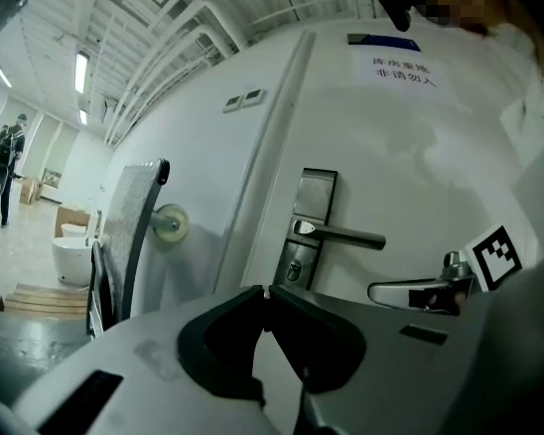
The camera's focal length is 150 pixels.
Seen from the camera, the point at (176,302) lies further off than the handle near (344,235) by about 24.7 centimeters.
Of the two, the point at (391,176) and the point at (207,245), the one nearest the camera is the point at (391,176).
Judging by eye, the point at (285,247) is 27.0 centimeters from the camera.
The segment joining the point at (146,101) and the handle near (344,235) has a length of 273.9 centimeters.
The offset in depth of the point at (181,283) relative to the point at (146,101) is -91.6 centimeters.
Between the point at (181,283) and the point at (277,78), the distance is 86.6 centimeters.
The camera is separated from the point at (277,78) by 47.5 centimeters.
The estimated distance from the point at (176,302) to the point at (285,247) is 47.3 centimeters.
